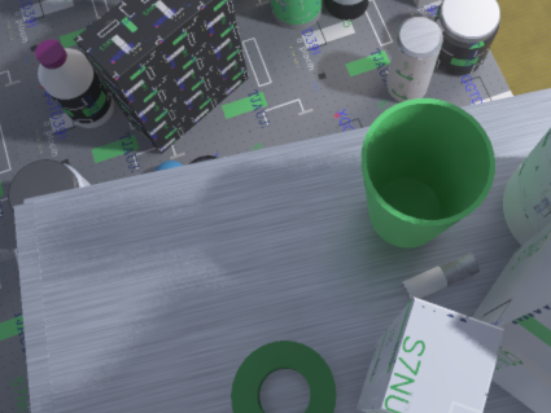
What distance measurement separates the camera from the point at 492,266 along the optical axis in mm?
475

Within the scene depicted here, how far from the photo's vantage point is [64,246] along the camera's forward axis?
49.7 centimetres

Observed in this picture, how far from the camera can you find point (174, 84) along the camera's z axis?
795mm

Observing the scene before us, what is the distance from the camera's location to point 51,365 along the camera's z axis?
477 mm

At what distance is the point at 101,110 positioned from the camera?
0.897m
